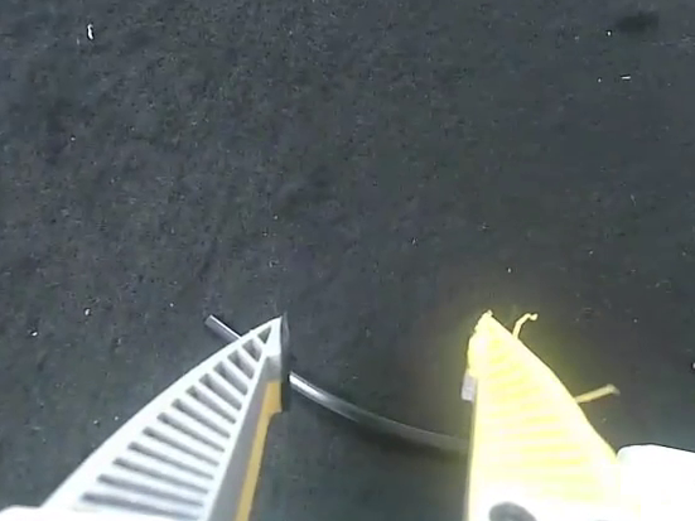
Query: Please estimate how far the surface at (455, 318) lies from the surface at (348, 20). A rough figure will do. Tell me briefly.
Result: Approximately 6 inches.
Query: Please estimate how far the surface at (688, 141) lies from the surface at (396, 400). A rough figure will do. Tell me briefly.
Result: Approximately 7 inches.
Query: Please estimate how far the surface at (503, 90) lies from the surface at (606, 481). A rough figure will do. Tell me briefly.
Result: Approximately 8 inches.
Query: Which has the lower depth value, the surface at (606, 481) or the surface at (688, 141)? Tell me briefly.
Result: Going with the surface at (606, 481).
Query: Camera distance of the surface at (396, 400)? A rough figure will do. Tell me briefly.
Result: 7 inches or so.
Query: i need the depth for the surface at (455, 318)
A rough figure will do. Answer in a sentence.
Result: I'd estimate 8 inches.
